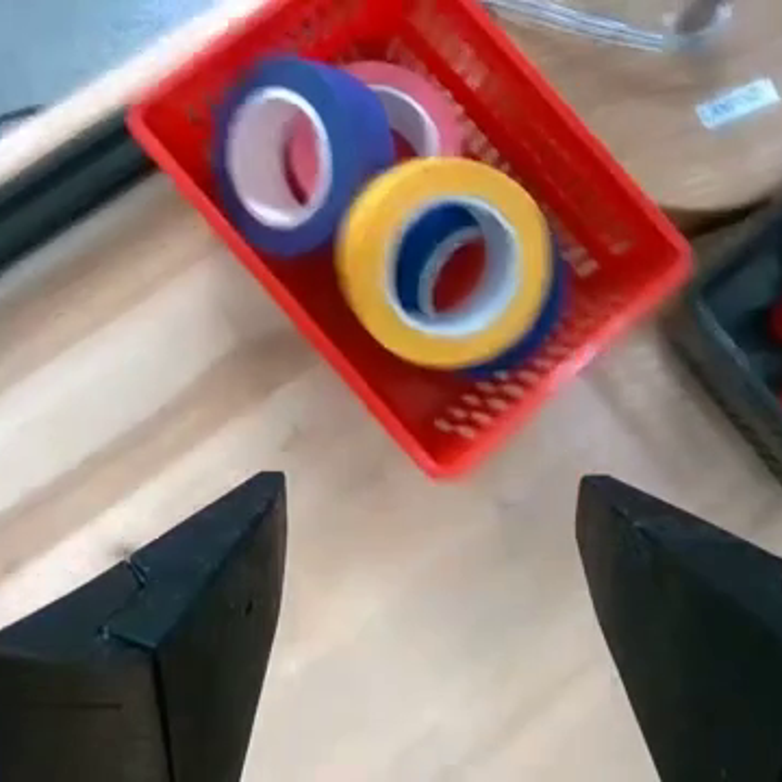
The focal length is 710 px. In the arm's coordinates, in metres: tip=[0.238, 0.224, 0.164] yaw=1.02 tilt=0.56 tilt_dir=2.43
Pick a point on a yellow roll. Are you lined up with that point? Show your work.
Yellow roll: pixel (448, 259)
Where the gripper would land: (360, 534)
Offset right in the image ~ 0.026 m
Offset up in the image ~ 0.089 m
Image right, in the arm's axes = (cos(yaw), sin(yaw)) = (cos(1.02), sin(1.02)) = (0.523, 0.852)
Image up, in the arm's axes = (-sin(yaw), cos(yaw)) = (-0.852, 0.523)
Move = offset right * image right + offset up * image up = 0.026 * (0.523, 0.852) + 0.089 * (-0.852, 0.523) = (-0.062, 0.069) m
New position = tip + move = (0.238, 0.224) + (-0.062, 0.069) = (0.176, 0.293) m
Distance to move = sqrt((-0.062)**2 + 0.069**2) = 0.093 m
Lined up (within 0.02 m)? 0.093 >= 0.02, so no
